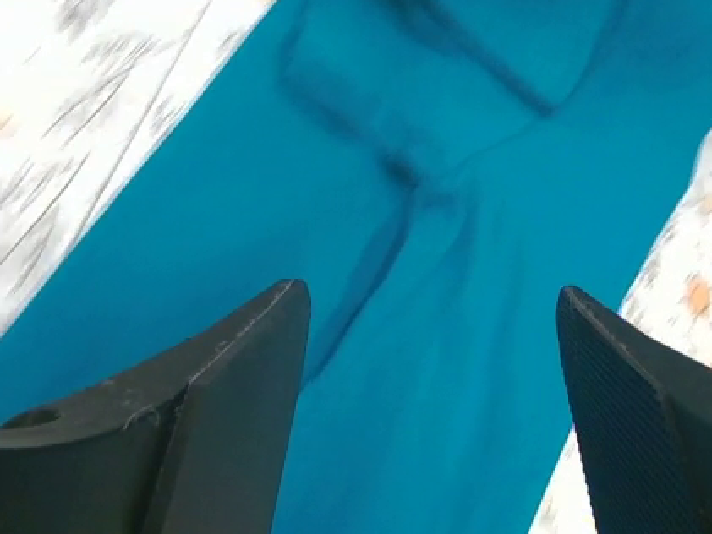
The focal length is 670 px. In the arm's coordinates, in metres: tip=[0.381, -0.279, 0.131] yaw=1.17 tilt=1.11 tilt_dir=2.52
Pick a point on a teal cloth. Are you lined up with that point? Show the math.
Teal cloth: at (452, 134)
Going straight down, the gripper lands at: (311, 312)
Gap right in the picture ≈ 0.053 m
Gap up in the picture ≈ 0.074 m
Picture right, in the arm's axes = (cos(yaw), sin(yaw)) = (cos(1.17), sin(1.17)) = (0.390, 0.921)
Picture up, in the arm's axes = (-sin(yaw), cos(yaw)) = (-0.921, 0.390)
Move = gap right × picture right + gap up × picture up = 0.053 × (0.390, 0.921) + 0.074 × (-0.921, 0.390) = (-0.047, 0.078) m
Goal = tip + move = (0.381, -0.279) + (-0.047, 0.078) = (0.334, -0.201) m
Distance to move = √((-0.047)² + 0.078²) = 0.091 m
Lined up (within 0.02 m)? 0.091 ≥ 0.02, so no
